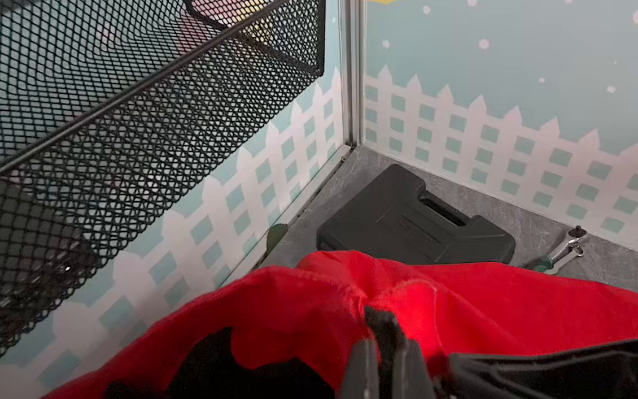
> Depth estimate for the point at (x=589, y=217), please.
A) 32cm B) 113cm C) 61cm
C
> If I'm looking through this camera, how far away is the point at (x=141, y=143)?
A) 12cm B) 33cm C) 7cm D) 20cm
D
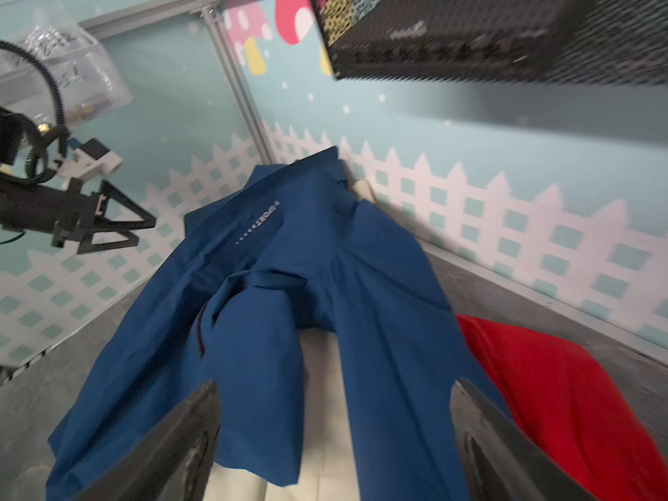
> Depth estimate for the red garment at (x=557, y=390), please.
A) 15cm B) 29cm C) 8cm
B
> If I'm looking through this camera, how far away is the beige garment at (x=324, y=390)?
A) 18cm B) 30cm C) 11cm D) 49cm
B
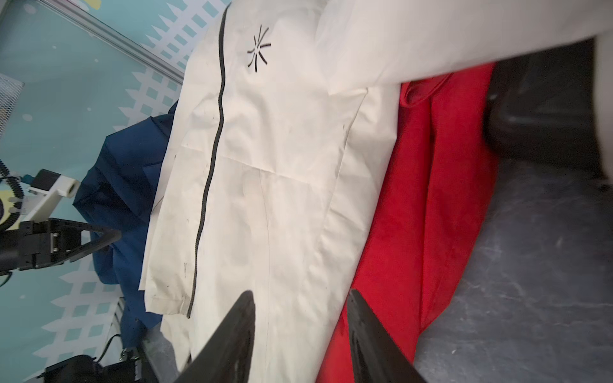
> Depth estimate for the point at (x=264, y=88), please.
A) 15cm B) 25cm
B
> If I'm looking through this camera, how far away is the jacket at (x=282, y=149)?
A) 22cm B) 11cm
A
